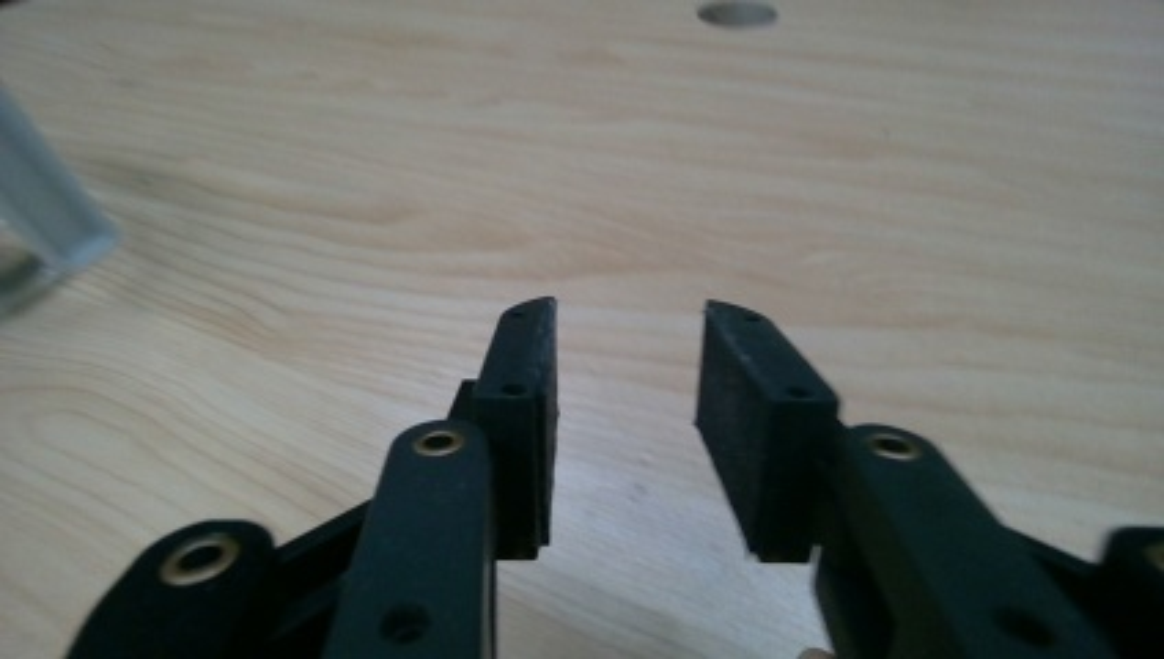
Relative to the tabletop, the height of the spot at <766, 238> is 0.0 centimeters.
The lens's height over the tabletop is 14.4 centimeters.
